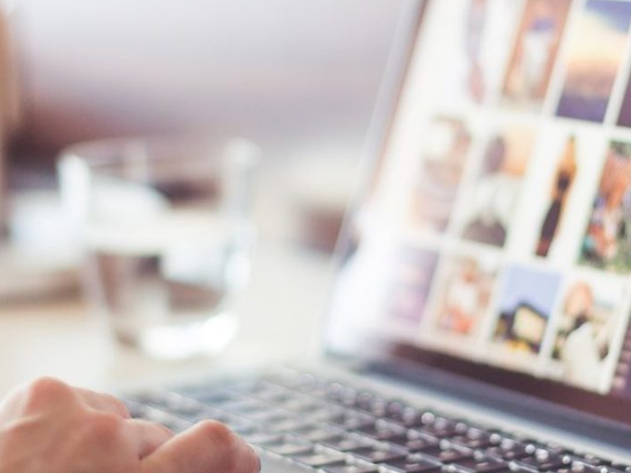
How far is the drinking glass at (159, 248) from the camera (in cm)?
106.5
